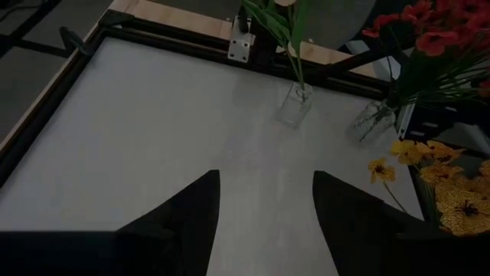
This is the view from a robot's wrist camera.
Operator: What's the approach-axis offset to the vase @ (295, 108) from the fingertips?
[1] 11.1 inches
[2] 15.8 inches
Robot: 2
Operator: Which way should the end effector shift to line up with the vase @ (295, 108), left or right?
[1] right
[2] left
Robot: 1
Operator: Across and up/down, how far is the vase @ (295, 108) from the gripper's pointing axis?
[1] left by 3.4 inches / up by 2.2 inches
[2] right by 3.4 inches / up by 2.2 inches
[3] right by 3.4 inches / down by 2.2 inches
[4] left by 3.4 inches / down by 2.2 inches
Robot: 3
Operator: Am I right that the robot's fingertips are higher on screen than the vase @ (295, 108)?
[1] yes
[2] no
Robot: 2
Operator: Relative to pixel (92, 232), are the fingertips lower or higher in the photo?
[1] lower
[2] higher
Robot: 2
